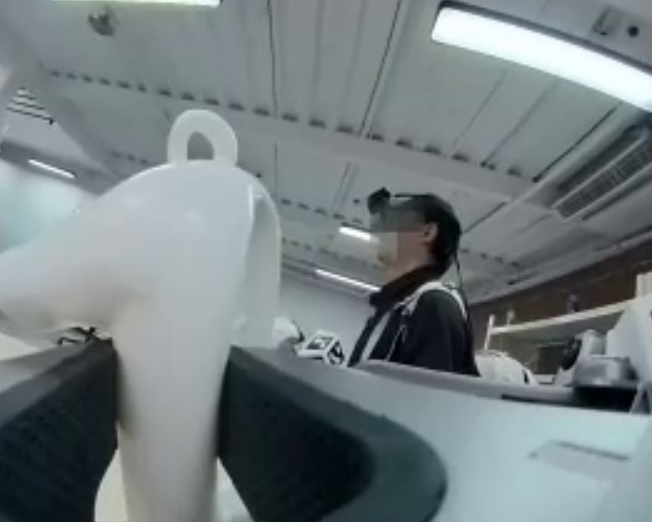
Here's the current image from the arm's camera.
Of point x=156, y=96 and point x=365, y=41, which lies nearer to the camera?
point x=365, y=41

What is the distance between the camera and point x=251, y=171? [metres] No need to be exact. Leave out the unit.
4.4

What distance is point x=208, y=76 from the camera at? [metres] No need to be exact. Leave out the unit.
2.7

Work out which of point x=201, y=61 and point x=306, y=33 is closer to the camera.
point x=306, y=33

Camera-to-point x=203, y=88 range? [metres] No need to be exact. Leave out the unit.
2.9

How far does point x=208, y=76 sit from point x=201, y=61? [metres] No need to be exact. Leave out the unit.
0.2

